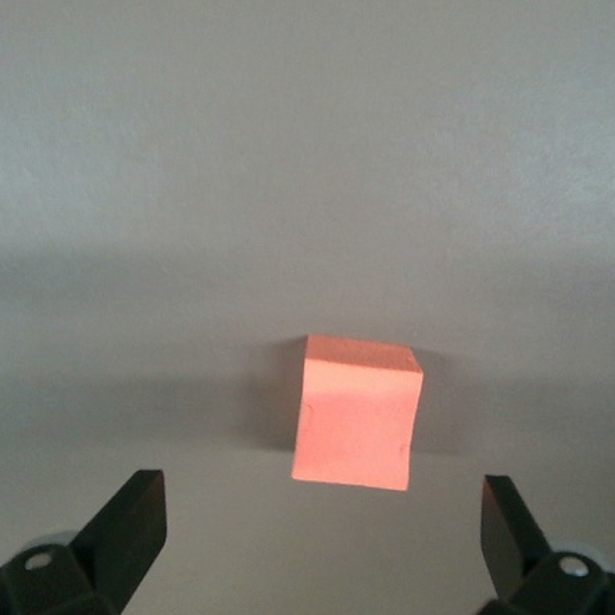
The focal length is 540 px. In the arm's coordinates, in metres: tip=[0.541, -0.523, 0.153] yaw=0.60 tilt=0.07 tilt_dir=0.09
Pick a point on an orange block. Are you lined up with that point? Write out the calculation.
Orange block: at (361, 386)
Spot straight below the gripper: (325, 406)
Offset right in the picture ≈ 0.018 m
Offset up in the picture ≈ 0.008 m
Picture right, in the arm's axes = (cos(yaw), sin(yaw)) = (cos(0.60), sin(0.60)) = (0.825, 0.565)
Picture up, in the arm's axes = (-sin(yaw), cos(yaw)) = (-0.565, 0.825)
Move = offset right × picture right + offset up × picture up = 0.018 × (0.825, 0.565) + 0.008 × (-0.565, 0.825) = (0.010, 0.017) m
Target = tip + move = (0.541, -0.523) + (0.010, 0.017) = (0.551, -0.506) m
Length of the move = √(0.010² + 0.017²) = 0.01972 m
Lined up (within 0.02 m)? 0.01972 < 0.02, so yes
